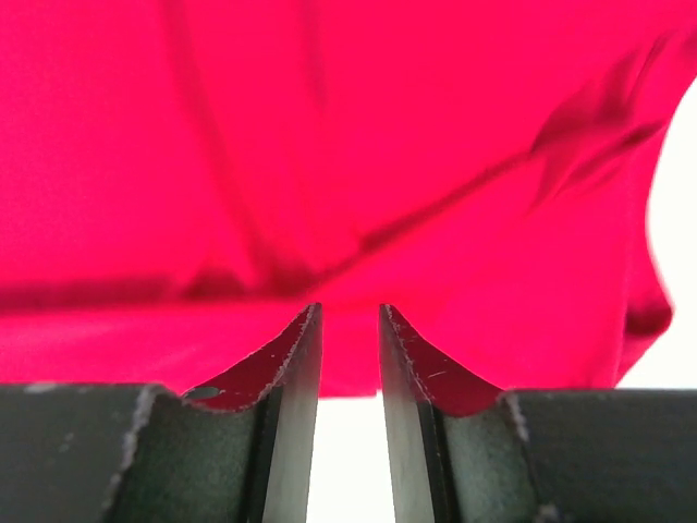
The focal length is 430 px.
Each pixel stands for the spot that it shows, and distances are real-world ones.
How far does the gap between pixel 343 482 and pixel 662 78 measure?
1.097 feet

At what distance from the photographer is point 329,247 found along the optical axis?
23.3cm

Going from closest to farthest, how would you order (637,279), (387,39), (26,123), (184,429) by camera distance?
(184,429) → (387,39) → (26,123) → (637,279)

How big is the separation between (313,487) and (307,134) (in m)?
0.280

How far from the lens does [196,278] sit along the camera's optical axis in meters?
0.247

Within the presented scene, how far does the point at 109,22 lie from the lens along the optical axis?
189 millimetres

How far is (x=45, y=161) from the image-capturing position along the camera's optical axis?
0.726 feet

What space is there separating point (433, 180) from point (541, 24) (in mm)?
82

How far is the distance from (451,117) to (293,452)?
175 mm

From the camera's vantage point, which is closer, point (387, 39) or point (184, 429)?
point (184, 429)

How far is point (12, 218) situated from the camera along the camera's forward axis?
0.237m

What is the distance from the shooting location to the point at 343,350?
0.267 meters

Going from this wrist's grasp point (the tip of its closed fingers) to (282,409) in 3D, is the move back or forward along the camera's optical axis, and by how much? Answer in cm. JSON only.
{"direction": "back", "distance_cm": 8.2}

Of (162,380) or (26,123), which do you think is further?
(162,380)

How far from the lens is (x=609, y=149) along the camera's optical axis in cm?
20.8

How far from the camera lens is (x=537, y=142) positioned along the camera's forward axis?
0.208 m

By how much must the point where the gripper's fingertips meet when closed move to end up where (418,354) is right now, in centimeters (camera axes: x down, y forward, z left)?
(0.4, -5.2, -1.6)

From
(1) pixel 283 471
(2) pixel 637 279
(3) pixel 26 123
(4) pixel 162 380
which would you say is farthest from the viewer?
(4) pixel 162 380

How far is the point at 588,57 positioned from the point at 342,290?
165 mm

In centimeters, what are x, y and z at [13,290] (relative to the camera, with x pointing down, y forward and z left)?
(1.6, 25.7, 20.7)

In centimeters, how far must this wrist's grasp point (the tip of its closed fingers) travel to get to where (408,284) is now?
10.0

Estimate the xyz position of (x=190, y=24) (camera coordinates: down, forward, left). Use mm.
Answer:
(-106, 187, 72)

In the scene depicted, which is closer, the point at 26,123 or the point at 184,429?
the point at 184,429

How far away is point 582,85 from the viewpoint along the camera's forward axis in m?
0.195

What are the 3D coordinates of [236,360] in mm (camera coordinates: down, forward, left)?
(61, 272, 75)

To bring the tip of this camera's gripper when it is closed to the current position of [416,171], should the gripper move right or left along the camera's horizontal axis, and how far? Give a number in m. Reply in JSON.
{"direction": "right", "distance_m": 0.033}

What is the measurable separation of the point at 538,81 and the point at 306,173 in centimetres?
11.8
